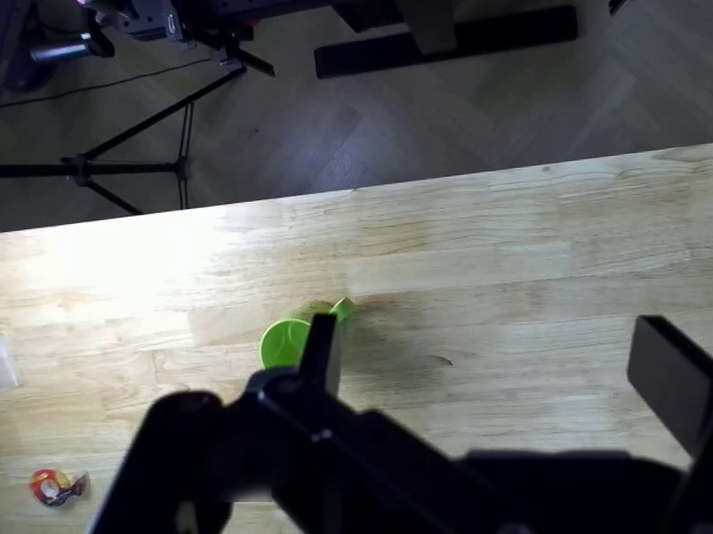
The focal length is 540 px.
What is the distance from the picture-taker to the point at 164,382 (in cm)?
79.2

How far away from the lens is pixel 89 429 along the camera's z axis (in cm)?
83.5

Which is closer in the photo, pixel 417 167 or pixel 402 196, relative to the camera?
pixel 402 196

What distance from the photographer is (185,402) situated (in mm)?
108

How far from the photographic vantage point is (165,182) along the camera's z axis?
1.500m

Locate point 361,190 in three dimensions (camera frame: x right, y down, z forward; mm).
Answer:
(7, -96, 682)

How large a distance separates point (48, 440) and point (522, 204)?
777 millimetres

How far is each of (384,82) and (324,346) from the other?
1.296 m

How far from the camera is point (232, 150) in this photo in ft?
4.745

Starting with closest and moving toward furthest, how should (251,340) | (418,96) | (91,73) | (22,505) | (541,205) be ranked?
(541,205) < (251,340) < (22,505) < (418,96) < (91,73)

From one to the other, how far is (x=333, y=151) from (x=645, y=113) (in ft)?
2.457

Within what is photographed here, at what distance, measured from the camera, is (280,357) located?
670 millimetres

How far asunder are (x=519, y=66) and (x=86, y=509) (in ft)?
4.055

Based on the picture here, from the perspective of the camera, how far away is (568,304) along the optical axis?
0.653 metres

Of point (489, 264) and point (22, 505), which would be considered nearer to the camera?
point (489, 264)

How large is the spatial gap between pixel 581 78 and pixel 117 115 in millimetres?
1220

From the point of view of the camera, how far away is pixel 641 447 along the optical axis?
668mm

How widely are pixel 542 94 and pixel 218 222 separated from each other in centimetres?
89.5

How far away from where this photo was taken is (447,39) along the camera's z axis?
1112 mm

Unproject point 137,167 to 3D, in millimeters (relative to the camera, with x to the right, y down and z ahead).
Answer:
(-489, -222, 1249)

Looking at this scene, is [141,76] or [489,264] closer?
[489,264]

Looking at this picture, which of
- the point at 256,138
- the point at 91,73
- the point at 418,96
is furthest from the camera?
the point at 91,73

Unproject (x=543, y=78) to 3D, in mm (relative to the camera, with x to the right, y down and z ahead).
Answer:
(440, -446, 1264)
